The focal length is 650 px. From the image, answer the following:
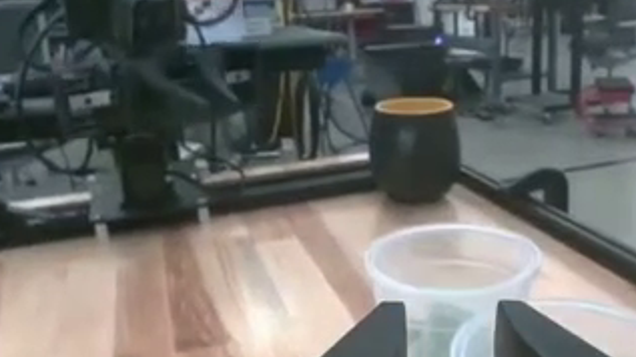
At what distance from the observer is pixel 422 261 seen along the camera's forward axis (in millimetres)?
442

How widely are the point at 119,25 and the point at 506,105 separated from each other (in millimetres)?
3780

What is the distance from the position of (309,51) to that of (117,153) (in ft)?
2.026

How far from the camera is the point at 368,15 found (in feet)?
12.733

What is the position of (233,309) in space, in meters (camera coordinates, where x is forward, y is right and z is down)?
(0.545, -0.068, 0.108)

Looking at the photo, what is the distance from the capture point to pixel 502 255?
0.413m

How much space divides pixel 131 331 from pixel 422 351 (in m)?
0.251

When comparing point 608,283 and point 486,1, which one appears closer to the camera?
point 608,283

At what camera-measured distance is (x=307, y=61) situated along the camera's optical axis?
128.3cm

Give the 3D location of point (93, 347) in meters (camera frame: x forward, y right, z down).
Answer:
(0.504, -0.166, 0.127)

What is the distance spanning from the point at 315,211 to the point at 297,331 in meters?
0.274

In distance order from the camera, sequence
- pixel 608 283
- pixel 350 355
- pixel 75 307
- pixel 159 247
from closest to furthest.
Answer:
pixel 350 355 < pixel 608 283 < pixel 75 307 < pixel 159 247

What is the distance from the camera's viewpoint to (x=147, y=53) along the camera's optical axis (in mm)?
582

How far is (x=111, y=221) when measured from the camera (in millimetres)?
730

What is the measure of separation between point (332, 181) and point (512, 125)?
362.0 cm

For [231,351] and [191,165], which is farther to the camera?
[191,165]

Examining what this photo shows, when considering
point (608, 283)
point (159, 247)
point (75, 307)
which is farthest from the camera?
point (159, 247)

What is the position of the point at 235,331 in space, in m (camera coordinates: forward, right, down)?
(0.508, -0.062, 0.118)

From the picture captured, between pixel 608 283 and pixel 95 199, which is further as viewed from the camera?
pixel 95 199

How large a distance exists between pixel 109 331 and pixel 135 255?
156mm

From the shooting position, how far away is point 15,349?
51.2cm

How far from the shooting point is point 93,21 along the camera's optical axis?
0.604m

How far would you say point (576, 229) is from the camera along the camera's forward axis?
0.602 metres
